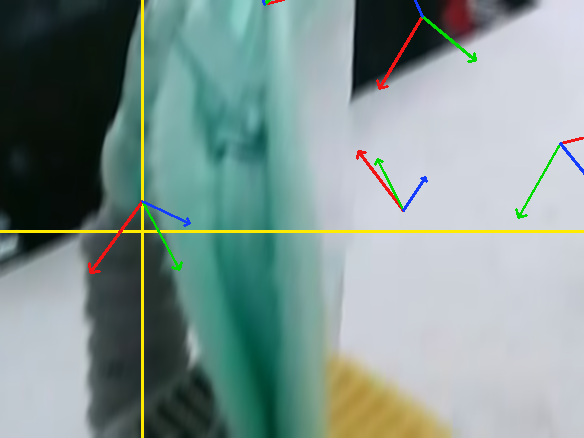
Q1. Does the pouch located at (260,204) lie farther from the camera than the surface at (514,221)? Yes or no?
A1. no

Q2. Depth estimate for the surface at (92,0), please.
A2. It's about 0.514 m away.

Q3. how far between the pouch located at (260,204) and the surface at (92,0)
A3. ~0.455 m

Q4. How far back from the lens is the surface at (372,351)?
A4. 0.333 m.

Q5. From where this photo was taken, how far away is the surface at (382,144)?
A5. Estimated at 0.468 m.

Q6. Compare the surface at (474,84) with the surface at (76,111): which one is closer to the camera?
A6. The surface at (474,84), it seems.

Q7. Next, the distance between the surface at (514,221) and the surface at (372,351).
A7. They're about 0.102 m apart.

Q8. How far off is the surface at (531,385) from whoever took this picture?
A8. It's about 0.291 m away.

